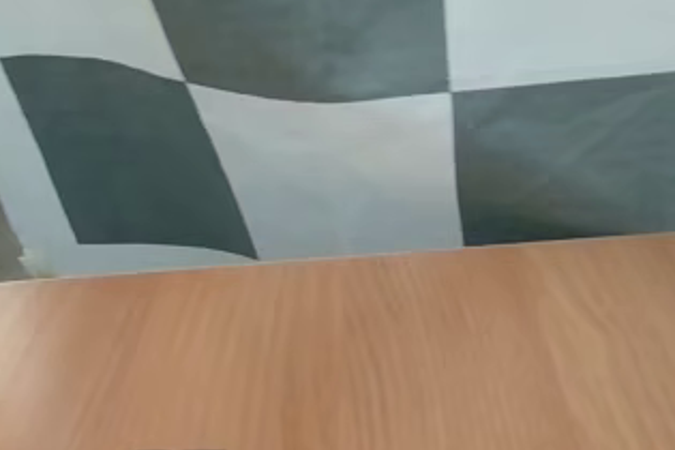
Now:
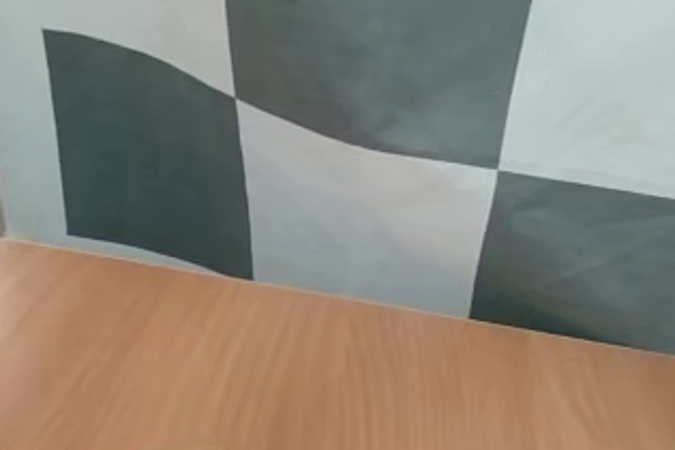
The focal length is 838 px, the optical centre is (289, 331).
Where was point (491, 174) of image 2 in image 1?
[446, 98]
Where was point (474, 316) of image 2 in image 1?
[467, 241]
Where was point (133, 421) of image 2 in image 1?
[148, 427]
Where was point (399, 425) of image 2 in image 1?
[409, 367]
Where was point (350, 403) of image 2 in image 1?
[357, 358]
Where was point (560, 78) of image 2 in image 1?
out of view
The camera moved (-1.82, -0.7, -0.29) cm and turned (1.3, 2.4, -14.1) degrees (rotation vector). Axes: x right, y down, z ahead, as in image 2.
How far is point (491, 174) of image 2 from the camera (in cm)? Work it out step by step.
Match in image 1: (446, 98)
Lens distortion: small
Corrected for the turn = (446, 98) rotated by (-1.3, -2.4, 14.1) degrees = (458, 160)
Parallax in x = 458 - 491 = -33 px
Pixels from centre = 458 - 289 = 169 px
Depth = (focal length * move right - pixels from centre * move ahead) / parallax = (838 * (-1.82) - 169 * (-0.29)) / (-33) = (-1525.16 - (-49.01)) / (-33) = -1476.15 / (-33) = 44.7 cm
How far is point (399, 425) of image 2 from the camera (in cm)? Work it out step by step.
Match in image 1: (409, 367)
Lens distortion: small
Corrected for the turn = (409, 367) rotated by (-1.3, -2.4, 14.1) degrees = (359, 409)
Parallax in x = 359 - 399 = -40 px
Pixels from centre = 359 - 289 = 70 px
Depth = (focal length * move right - pixels from centre * move ahead) / parallax = (838 * (-1.82) - 70 * (-0.29)) / (-40) = (-1525.16 - (-20.3)) / (-40) = -1504.86 / (-40) = 37.6 cm
